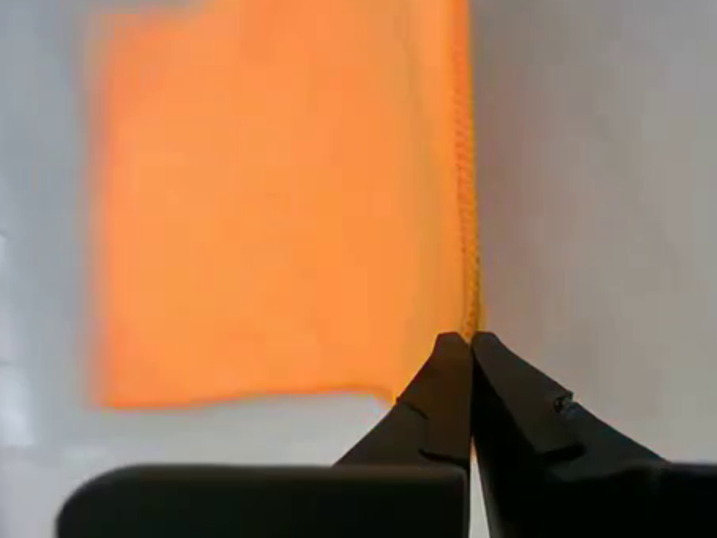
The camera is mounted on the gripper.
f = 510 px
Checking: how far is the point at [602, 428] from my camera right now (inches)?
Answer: Approx. 2.5 inches.
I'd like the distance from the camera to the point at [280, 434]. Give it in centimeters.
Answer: Approx. 29.8 centimeters.
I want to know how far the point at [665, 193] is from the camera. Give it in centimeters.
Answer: Approx. 25.5 centimeters.
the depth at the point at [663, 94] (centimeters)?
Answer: Approx. 26.2 centimeters.
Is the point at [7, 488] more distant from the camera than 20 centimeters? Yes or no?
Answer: Yes.
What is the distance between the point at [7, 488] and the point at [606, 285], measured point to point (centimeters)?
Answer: Approx. 42.8 centimeters.
